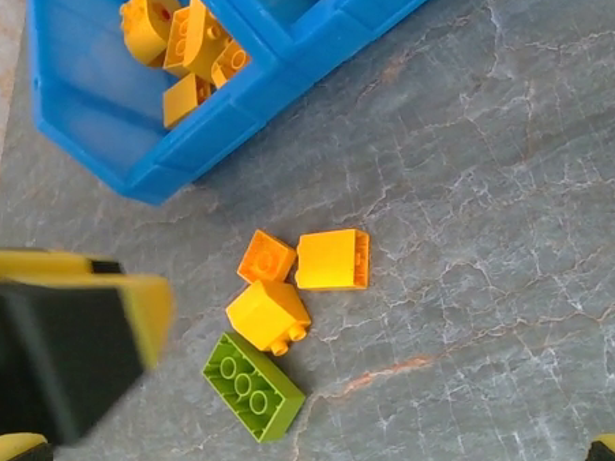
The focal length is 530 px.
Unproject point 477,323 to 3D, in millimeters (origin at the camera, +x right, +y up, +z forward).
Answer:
(82, -45, 253)

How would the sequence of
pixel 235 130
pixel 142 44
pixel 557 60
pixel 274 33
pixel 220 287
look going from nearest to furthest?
pixel 557 60 < pixel 274 33 < pixel 235 130 < pixel 220 287 < pixel 142 44

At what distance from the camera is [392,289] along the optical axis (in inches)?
11.23

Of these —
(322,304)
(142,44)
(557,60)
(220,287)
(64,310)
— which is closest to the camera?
(64,310)

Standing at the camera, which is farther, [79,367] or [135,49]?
[135,49]

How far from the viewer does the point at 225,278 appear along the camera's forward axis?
36.7 cm

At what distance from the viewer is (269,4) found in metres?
0.287

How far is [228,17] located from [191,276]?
0.606 ft

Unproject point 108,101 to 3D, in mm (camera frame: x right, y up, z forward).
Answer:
(-143, 92, 389)

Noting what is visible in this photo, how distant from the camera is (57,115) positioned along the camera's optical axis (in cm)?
34.7

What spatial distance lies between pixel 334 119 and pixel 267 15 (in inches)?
3.07

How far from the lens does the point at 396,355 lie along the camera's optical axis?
0.905 ft

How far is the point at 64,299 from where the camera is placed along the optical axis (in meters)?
0.174

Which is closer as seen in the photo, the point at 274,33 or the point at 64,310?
the point at 64,310

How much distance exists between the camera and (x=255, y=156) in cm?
37.3

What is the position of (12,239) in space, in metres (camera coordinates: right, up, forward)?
(-0.327, -0.010, 0.592)

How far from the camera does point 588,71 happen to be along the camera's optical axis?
0.246 metres

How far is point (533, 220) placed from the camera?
0.247 m

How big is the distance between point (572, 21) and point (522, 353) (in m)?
0.159

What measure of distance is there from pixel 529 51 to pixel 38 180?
1.667 feet

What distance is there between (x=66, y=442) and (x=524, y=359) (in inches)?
7.51

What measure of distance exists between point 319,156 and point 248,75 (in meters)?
0.065

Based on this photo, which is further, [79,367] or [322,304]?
[322,304]
